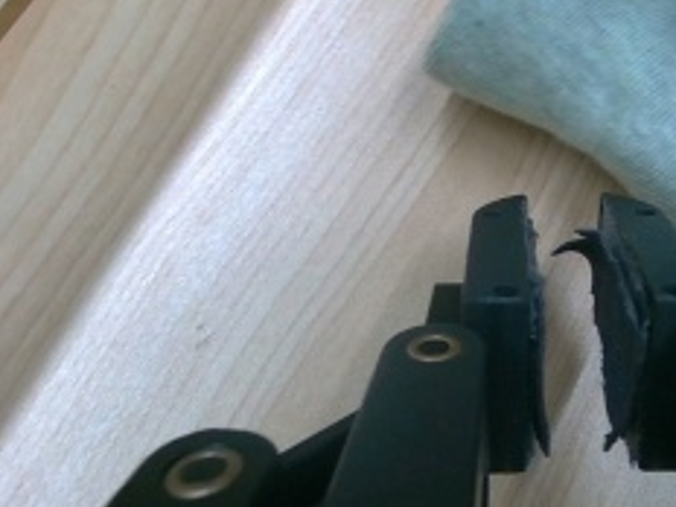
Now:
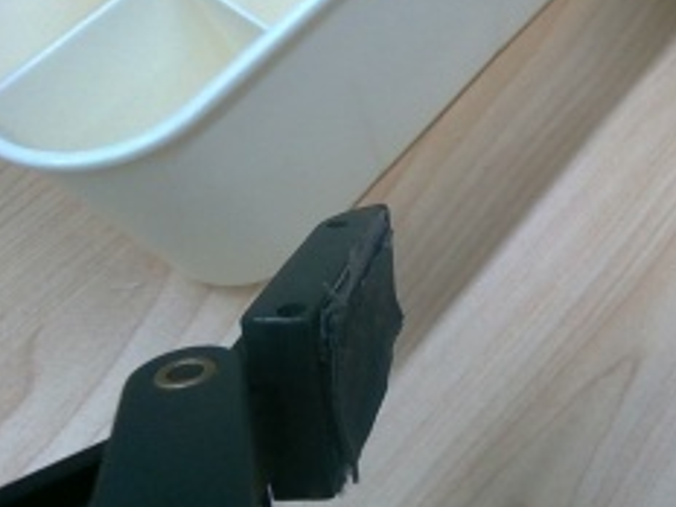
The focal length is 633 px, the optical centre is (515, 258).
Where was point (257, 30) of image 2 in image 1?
out of view
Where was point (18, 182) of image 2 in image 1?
out of view
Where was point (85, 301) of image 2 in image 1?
out of view
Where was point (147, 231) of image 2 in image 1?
out of view
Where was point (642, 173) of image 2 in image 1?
[186, 349]
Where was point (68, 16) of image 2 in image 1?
out of view
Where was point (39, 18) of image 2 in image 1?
out of view
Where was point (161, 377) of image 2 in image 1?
on the gripper
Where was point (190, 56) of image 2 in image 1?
out of view
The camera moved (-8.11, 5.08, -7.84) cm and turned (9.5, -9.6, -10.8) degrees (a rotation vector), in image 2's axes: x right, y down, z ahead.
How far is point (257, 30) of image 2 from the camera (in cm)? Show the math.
Same point in image 1: out of view, so can't triangulate
Depth by eye: about 15.1 cm
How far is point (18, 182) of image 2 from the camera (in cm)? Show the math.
Same point in image 1: out of view, so can't triangulate
Depth by eye: about 19.0 cm
